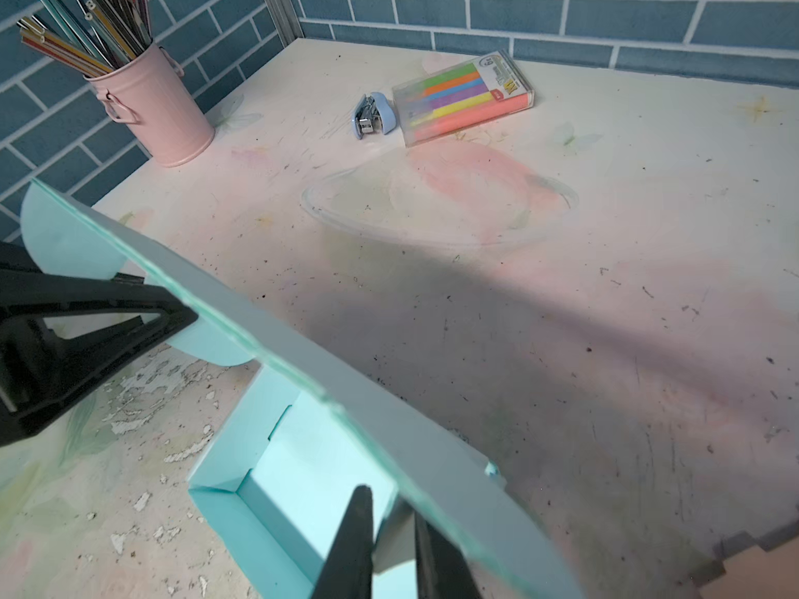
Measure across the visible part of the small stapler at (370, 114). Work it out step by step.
True size ≈ 4.9 cm
Edges: (352, 118), (393, 110)
Apparent size = sqrt((393 - 352)^2 + (118 - 110)^2) = 42 px
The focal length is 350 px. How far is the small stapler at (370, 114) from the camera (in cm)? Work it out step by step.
Depth = focal length * true size / apparent size = 350 * 4.9 / 42 = 40.8 cm
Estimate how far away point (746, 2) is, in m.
0.32
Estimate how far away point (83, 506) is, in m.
0.26
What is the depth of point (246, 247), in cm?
37.0
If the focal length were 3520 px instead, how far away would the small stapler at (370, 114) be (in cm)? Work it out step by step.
Depth = focal length * true size / apparent size = 3520 * 4.9 / 42 = 410.7 cm
